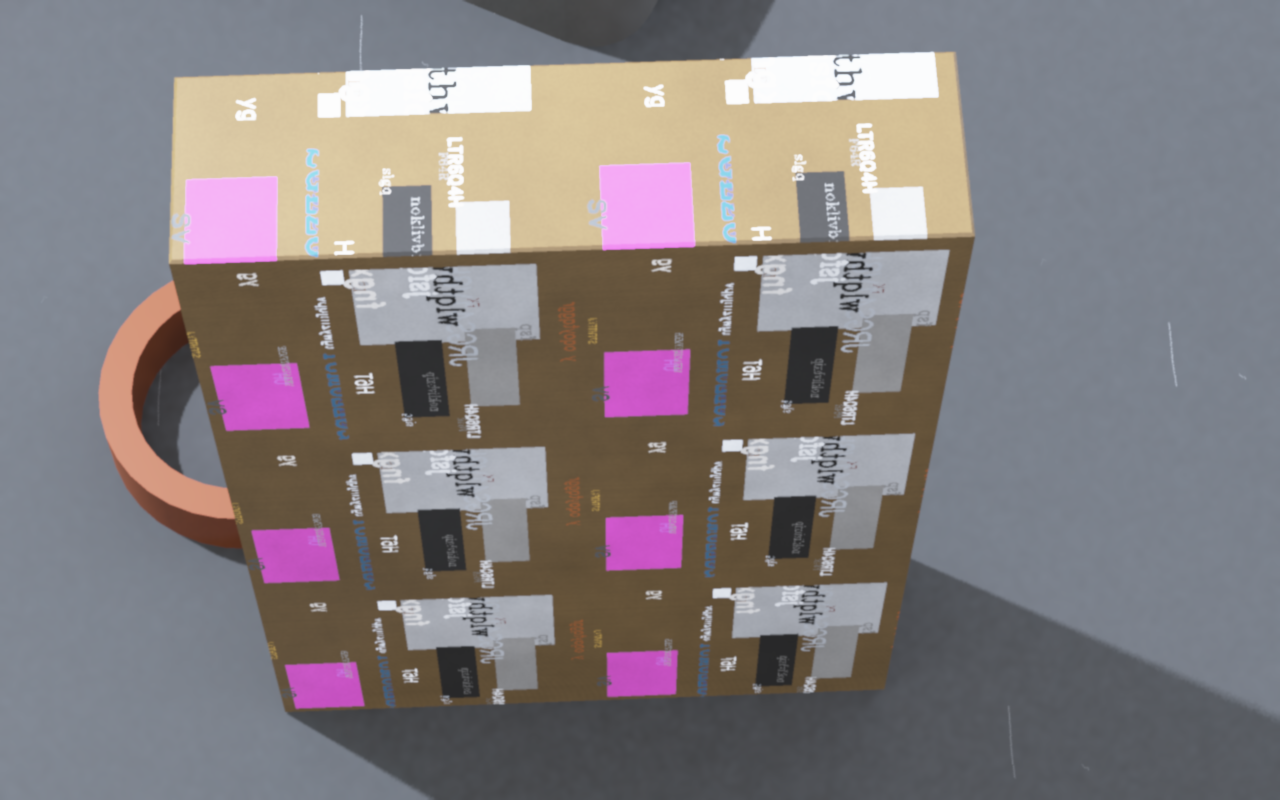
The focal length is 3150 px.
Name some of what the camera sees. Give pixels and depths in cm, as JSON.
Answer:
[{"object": "box", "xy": [574, 367], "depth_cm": 82.4}]

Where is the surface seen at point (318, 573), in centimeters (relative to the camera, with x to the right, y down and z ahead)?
(-9.5, 5.1, 93.4)

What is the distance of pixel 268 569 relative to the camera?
3.052 ft

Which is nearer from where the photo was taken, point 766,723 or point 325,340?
point 325,340

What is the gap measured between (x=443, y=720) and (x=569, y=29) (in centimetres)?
26.8

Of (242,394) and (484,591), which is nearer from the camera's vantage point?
(242,394)

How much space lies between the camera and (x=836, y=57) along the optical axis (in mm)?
794

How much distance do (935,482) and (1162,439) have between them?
8.0 centimetres

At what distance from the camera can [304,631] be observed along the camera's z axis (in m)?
0.973

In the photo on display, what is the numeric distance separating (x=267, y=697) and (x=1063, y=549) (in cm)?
27.1

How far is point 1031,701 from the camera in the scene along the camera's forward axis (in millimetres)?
1036

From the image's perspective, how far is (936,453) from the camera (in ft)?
3.534

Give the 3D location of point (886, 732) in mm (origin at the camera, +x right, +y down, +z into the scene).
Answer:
(81, 109, 1031)

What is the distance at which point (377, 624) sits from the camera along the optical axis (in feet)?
3.184

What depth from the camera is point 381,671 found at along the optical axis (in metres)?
1.005

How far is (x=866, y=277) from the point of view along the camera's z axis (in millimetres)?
787

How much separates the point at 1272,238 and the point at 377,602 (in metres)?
0.364

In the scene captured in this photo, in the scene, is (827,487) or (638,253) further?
(827,487)
